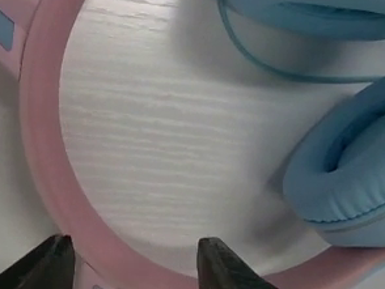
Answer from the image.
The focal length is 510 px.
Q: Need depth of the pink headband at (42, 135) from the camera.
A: Somewhere near 7.1 inches.
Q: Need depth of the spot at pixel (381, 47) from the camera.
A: Somewhere near 10.1 inches.
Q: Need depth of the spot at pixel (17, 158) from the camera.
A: Somewhere near 7.9 inches.
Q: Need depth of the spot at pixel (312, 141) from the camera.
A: Somewhere near 9.2 inches.
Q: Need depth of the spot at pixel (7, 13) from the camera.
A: Somewhere near 6.8 inches.
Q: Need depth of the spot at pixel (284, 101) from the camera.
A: Somewhere near 9.5 inches.
